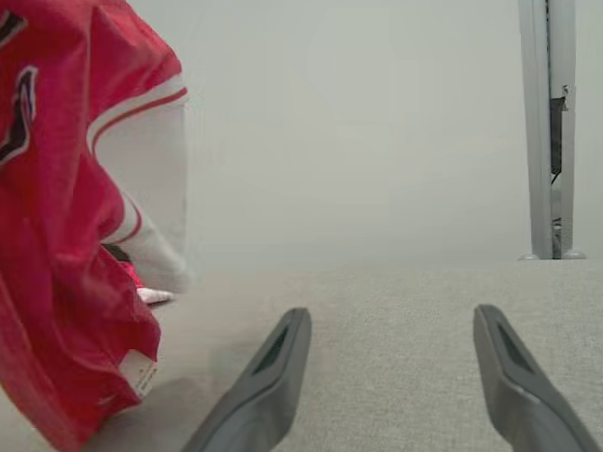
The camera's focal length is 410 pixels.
Estimate how far the surface at <568, 49> lies from the surface at <433, 260> in the physical scene.
Looks like 394 mm.
what is distance of the surface at <420, 337> to the camera
About 299 mm.
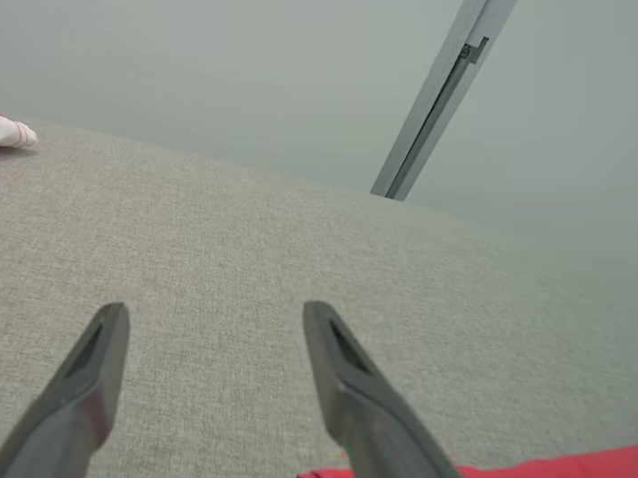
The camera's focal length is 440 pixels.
Estimate how far the metal strip located at <442, 93> lies from the surface at <490, 166> in the physical scene.
Looks like 152 mm.
what is distance of the metal strip located at <442, 93> to the camera
About 721 mm.
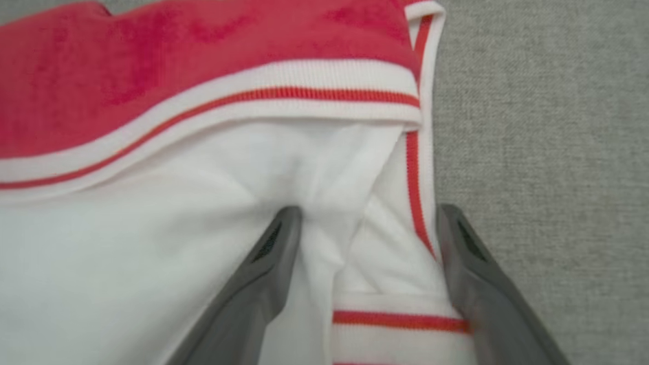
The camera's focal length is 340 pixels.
Estimate how far the surface at <406, 123> lies from the surface at <109, 25> in the physical scene.
Looks like 103 mm.
what is distance of the surface at <107, 1> to the camera
About 135 mm.
